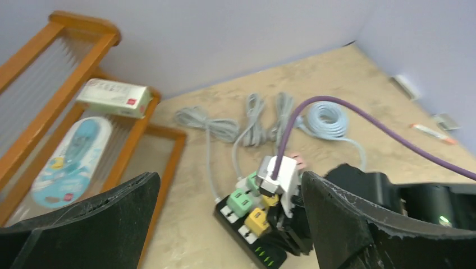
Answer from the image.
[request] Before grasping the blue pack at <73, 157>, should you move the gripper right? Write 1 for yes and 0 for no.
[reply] 0
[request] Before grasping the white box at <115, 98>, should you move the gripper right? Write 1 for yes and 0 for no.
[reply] 0
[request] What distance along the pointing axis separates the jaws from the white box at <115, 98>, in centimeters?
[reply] ~26 centimeters
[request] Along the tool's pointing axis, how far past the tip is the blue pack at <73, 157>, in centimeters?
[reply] ~16 centimeters
